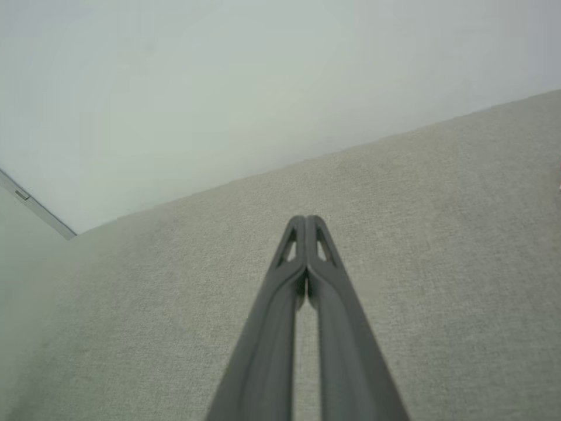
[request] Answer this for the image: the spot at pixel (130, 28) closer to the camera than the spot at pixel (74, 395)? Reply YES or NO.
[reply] NO
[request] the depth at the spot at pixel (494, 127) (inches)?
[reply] The depth is 13.0 inches.
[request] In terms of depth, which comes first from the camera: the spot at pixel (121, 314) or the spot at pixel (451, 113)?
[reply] It's the spot at pixel (121, 314).
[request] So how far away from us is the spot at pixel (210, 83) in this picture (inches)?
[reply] The spot at pixel (210, 83) sits about 23.5 inches away.
